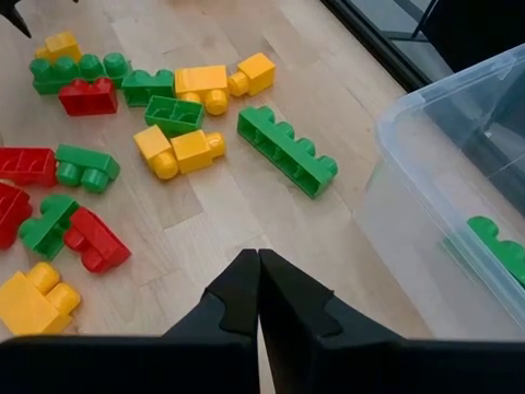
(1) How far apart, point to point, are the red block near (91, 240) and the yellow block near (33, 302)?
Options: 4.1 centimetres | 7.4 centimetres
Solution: 7.4 centimetres
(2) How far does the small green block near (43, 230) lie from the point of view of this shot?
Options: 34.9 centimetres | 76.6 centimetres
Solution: 34.9 centimetres
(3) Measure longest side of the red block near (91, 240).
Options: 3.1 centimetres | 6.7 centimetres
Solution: 6.7 centimetres
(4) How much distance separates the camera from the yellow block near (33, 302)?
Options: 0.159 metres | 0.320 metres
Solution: 0.320 metres
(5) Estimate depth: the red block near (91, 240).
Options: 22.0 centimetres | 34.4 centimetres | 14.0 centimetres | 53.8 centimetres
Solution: 34.4 centimetres
